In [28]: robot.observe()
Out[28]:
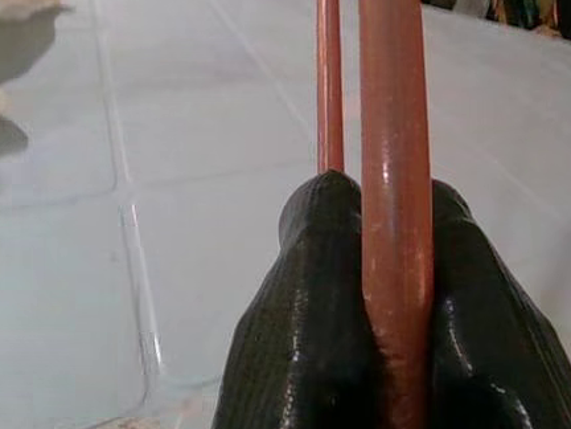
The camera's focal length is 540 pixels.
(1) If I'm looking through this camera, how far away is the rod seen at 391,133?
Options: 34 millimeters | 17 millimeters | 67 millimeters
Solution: 67 millimeters
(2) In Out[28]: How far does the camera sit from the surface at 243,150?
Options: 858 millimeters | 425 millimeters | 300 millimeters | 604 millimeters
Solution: 300 millimeters
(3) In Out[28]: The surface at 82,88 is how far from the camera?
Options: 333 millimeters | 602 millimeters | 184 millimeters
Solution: 333 millimeters
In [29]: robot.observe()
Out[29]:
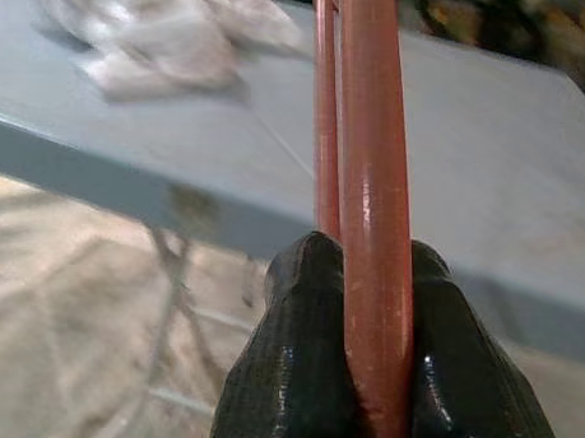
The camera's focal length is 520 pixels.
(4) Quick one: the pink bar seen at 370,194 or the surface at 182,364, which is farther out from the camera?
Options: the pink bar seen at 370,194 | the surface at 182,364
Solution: the surface at 182,364
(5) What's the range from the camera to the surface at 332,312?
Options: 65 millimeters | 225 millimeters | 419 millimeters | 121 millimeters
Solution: 65 millimeters
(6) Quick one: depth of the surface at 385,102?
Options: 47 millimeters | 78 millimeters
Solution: 78 millimeters
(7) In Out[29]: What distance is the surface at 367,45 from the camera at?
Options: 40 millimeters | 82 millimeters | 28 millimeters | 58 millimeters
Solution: 82 millimeters
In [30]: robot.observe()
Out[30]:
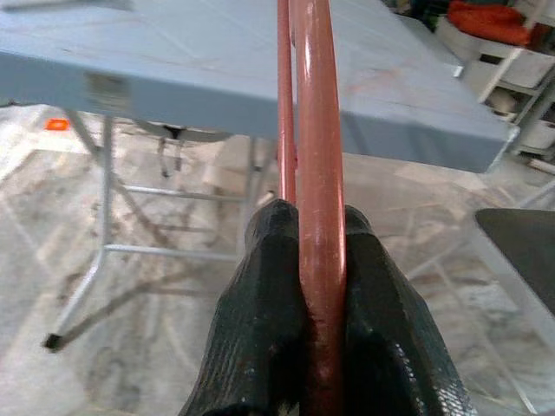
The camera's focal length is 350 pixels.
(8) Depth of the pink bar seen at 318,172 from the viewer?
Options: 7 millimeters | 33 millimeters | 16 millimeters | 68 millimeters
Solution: 68 millimeters
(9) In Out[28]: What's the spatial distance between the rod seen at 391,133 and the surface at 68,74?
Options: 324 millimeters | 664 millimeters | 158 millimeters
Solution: 324 millimeters
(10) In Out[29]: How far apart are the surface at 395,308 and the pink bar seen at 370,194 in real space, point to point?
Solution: 16 millimeters
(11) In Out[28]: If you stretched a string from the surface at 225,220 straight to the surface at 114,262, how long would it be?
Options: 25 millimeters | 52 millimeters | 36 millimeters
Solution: 52 millimeters
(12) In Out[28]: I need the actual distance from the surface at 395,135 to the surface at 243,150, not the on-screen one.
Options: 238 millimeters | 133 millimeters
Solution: 238 millimeters
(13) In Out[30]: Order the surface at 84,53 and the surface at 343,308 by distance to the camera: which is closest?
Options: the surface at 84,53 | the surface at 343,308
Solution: the surface at 343,308
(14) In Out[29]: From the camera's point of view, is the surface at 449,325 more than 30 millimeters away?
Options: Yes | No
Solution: Yes
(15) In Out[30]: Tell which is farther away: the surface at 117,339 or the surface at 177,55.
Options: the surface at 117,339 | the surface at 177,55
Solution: the surface at 117,339
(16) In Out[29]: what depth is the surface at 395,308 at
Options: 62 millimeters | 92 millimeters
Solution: 62 millimeters
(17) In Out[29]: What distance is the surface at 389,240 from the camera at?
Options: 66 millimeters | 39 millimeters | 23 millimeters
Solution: 66 millimeters
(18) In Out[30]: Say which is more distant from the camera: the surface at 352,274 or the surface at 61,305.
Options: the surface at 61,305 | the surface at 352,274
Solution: the surface at 61,305
